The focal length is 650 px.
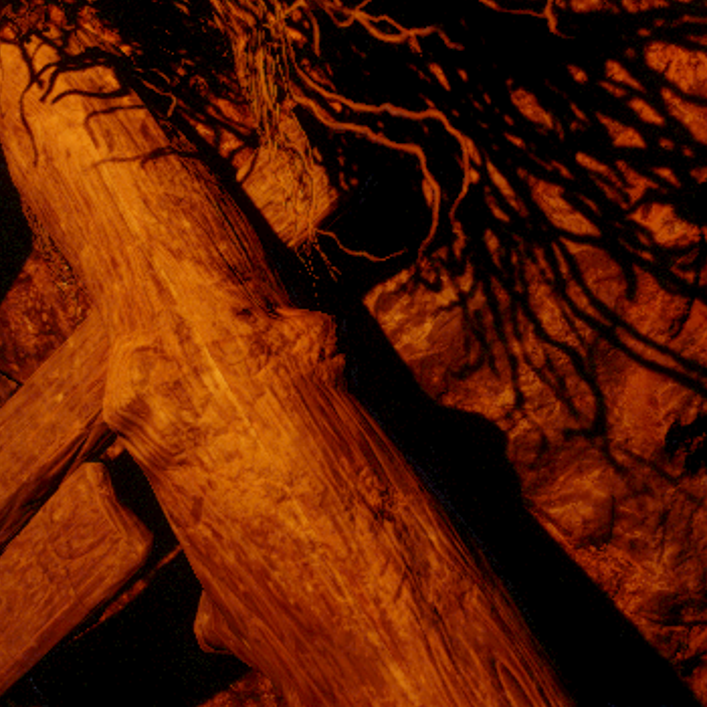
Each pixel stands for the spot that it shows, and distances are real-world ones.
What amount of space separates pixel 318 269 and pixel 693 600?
1.02 metres

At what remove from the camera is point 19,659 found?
1.44 metres

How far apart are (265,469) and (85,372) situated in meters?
0.73

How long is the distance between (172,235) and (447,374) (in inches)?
26.1

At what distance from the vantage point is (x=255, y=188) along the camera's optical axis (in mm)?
1338

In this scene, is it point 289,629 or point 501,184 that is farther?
point 501,184

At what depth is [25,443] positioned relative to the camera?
1512 mm

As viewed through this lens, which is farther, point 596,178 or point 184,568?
point 184,568

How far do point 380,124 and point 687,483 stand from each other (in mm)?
1054

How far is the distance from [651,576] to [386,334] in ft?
2.38

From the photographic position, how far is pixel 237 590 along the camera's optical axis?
0.93 meters

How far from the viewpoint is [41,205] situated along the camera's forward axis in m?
1.26

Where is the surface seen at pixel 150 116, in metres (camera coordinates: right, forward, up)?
(-0.40, 1.26, 0.48)

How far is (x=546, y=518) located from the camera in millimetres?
1359

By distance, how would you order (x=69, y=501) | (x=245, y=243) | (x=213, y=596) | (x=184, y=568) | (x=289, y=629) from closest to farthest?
(x=289, y=629)
(x=213, y=596)
(x=245, y=243)
(x=69, y=501)
(x=184, y=568)

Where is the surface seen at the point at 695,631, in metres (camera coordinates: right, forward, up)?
(0.66, 1.28, -0.53)

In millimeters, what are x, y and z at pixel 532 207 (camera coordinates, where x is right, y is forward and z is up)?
(414, 1439, 343)

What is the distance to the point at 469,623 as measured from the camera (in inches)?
33.5

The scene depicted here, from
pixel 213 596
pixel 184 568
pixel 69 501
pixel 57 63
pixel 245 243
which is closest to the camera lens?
pixel 213 596

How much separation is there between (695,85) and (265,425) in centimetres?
104

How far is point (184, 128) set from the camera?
57.6 inches

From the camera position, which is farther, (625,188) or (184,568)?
(184,568)

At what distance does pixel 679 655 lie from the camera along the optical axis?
130cm
